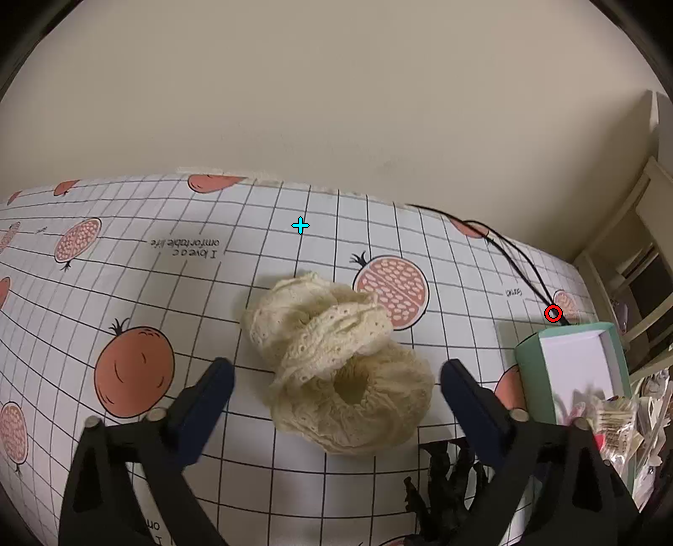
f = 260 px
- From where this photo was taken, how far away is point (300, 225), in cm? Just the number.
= 21.8
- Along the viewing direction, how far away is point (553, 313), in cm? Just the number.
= 22.4
